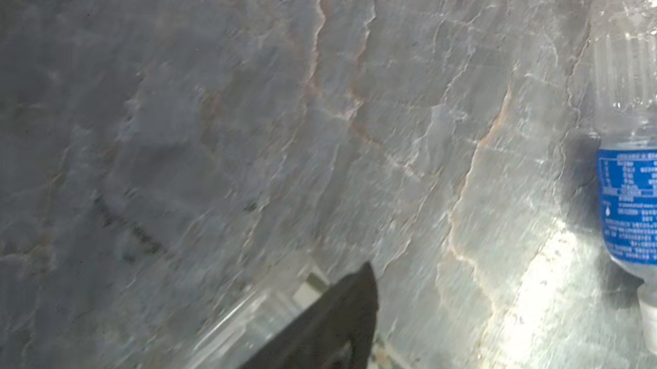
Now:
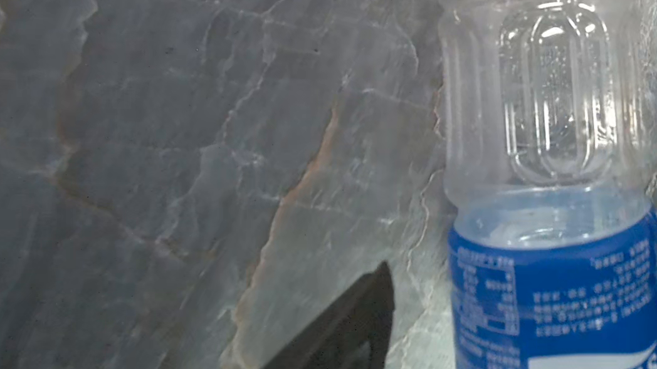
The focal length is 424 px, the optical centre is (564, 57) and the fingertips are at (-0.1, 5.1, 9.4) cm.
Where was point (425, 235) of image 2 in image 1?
[563, 172]
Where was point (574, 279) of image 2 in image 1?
out of view
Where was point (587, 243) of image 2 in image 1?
out of view
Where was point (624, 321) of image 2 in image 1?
out of view
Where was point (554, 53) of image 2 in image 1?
out of view
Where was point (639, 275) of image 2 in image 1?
out of view
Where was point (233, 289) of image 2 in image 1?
[449, 200]
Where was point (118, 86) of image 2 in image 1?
[385, 65]
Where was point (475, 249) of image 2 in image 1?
[631, 152]
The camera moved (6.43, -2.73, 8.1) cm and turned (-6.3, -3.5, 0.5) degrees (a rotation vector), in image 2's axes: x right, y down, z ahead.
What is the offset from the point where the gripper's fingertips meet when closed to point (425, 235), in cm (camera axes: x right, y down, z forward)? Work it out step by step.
In image 1: (563, 172)
Lens distortion: small
Corrected for the turn = (563, 172) rotated by (6.3, 3.5, -0.5) degrees = (589, 123)
Parallax in x = 589 − 425 = 164 px
Pixels from centre = 589 − 564 = 25 px
Depth = (focal length × move right − pixels from centre × move ahead) ÷ parallax = (424 × 6.43 − 25 × 8.1) ÷ 164 = (2726.32 − 202.5) ÷ 164 = 2523.82 ÷ 164 = 15.4 cm
Right of the camera ≈ -5.1 cm
Down from the camera ≈ 6.1 cm
Offset = (right, down, depth) − fingertips = (-5.1, 6.1, 15.4) − (-0.1, 5.1, 9.4) = (-5.0, 1.0, 6.0) cm
Would closing now pinch that exact spot? no
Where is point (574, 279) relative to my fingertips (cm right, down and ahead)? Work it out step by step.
In image 1: out of view, so can't triangulate
Estimated depth ≈ 10.1 cm
Right of the camera ≈ 0.2 cm
Down from the camera ≈ 4.9 cm
Offset = (right, down, depth) − fingertips = (0.2, 4.9, 10.1) − (-0.1, 5.1, 9.4) = (0.3, -0.2, 0.7) cm
Would closing now pinch that exact spot? maybe
